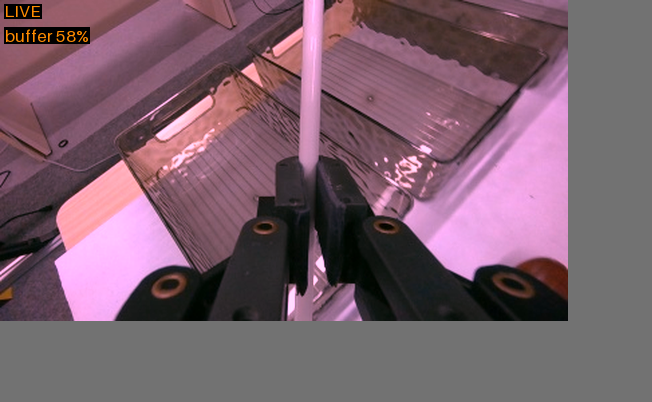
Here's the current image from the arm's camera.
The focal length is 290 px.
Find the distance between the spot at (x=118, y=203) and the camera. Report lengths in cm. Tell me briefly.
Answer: The depth of the spot at (x=118, y=203) is 37.9 centimeters.
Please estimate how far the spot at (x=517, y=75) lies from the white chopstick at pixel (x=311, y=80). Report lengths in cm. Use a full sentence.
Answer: The vector from the spot at (x=517, y=75) to the white chopstick at pixel (x=311, y=80) has a length of 30.5 centimeters.
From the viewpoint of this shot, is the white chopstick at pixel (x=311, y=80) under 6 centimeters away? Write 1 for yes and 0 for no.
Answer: 0
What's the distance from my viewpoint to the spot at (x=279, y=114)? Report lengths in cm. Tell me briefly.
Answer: The spot at (x=279, y=114) sits 31.2 centimeters from the camera.
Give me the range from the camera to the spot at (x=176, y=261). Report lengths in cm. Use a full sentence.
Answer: The spot at (x=176, y=261) lies at roughly 30.2 centimeters from the camera.
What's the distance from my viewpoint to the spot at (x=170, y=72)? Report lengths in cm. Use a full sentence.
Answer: The spot at (x=170, y=72) appears at a camera distance of 160.9 centimeters.
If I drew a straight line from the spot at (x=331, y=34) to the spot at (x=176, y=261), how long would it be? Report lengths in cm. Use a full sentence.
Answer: The 3D distance between the spot at (x=331, y=34) and the spot at (x=176, y=261) comes to 36.7 centimeters.
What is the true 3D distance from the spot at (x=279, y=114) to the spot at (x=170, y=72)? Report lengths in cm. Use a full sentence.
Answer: In the real scene, the spot at (x=279, y=114) and the spot at (x=170, y=72) are separated by 150.4 centimeters, point to point.
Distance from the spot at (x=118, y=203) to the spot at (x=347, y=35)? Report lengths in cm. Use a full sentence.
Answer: Between the spot at (x=347, y=35) and the spot at (x=118, y=203), the distance is 39.8 centimeters.
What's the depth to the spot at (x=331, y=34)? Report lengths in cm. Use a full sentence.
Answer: The distance between the lens and the spot at (x=331, y=34) is 42.8 centimeters.
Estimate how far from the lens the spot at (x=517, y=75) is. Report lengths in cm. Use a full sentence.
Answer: The spot at (x=517, y=75) lies at roughly 28.0 centimeters from the camera.
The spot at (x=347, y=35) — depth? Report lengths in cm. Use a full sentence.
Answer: From the lens, the spot at (x=347, y=35) is about 42.9 centimeters away.
